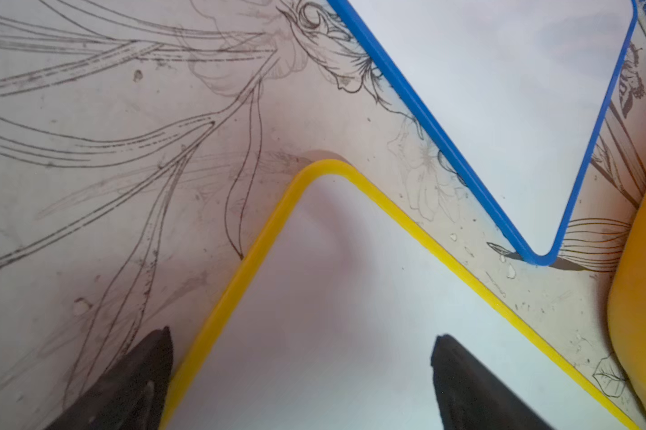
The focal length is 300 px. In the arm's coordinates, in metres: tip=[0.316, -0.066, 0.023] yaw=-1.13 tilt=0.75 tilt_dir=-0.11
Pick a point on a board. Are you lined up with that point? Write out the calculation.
Board: pixel (305, 373)
Going straight down, the gripper lands at: (283, 333)
Offset right in the image: about 0.009 m
Offset up in the image: about -0.014 m
Image right, in the arm's axes = (cos(yaw), sin(yaw)) = (cos(-1.13), sin(-1.13)) = (0.427, -0.904)
Image up, in the arm's axes = (-sin(yaw), cos(yaw)) = (0.904, 0.427)
Move = offset right * image right + offset up * image up = 0.009 * (0.427, -0.904) + (-0.014) * (0.904, 0.427) = (-0.009, -0.014) m
New position = tip + move = (0.316, -0.066) + (-0.009, -0.014) = (0.307, -0.080) m
Length of the move = sqrt((-0.009)^2 + (-0.014)^2) = 0.017 m
Lined up (within 0.02 m)? 0.017 < 0.02, so yes
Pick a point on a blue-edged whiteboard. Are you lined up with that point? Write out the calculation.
Blue-edged whiteboard: pixel (488, 8)
Going straight down, the gripper lands at: (283, 333)
Offset right in the image: about 0.132 m
Offset up in the image: about 0.160 m
Image right, in the arm's axes = (cos(yaw), sin(yaw)) = (cos(-1.13), sin(-1.13)) = (0.427, -0.904)
Image up, in the arm's axes = (-sin(yaw), cos(yaw)) = (0.904, 0.427)
Move = offset right * image right + offset up * image up = 0.132 * (0.427, -0.904) + 0.160 * (0.904, 0.427) = (0.201, -0.051) m
New position = tip + move = (0.316, -0.066) + (0.201, -0.051) = (0.517, -0.117) m
Length of the move = sqrt(0.201^2 + (-0.051)^2) = 0.207 m
Lined up (within 0.02 m)? 0.207 >= 0.02, so no
